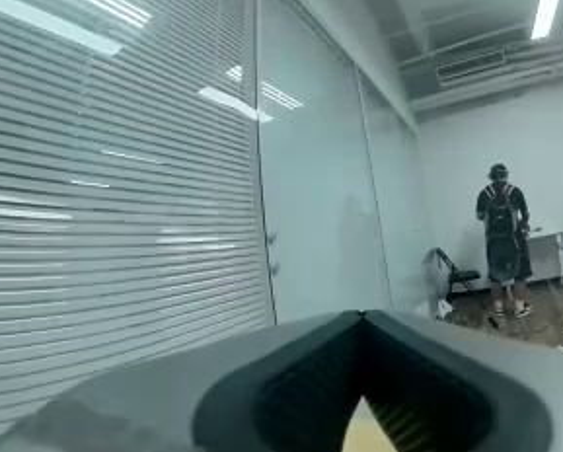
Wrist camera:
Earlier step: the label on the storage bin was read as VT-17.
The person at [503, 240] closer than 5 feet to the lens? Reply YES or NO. NO.
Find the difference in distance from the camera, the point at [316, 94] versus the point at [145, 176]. Approximately 2.5 feet.
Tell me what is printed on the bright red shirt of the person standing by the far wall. The person's shirt isn't bright red; it looks black or very dark.
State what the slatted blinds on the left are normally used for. They are normally used to block or control light and give privacy.
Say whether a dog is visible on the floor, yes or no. No, there is no dog visible on the floor.
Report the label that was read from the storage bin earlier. The storage bin's label was read as VT-17.
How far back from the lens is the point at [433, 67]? The camera is 11.6 feet from the point at [433, 67].
